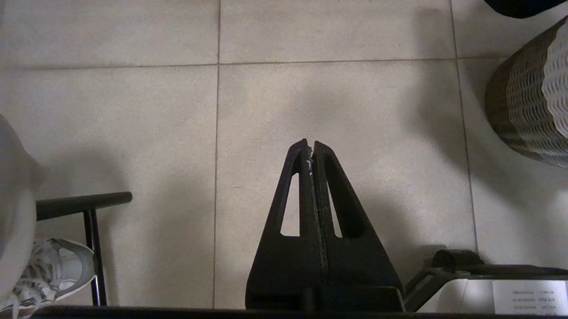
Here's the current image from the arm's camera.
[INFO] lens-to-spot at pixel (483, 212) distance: 25.7 in
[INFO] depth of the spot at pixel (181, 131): 27.3 in
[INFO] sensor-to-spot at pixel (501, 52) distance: 27.4 in
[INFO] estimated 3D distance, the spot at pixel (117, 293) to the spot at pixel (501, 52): 41.8 in
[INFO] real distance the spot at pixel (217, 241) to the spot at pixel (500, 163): 26.7 in
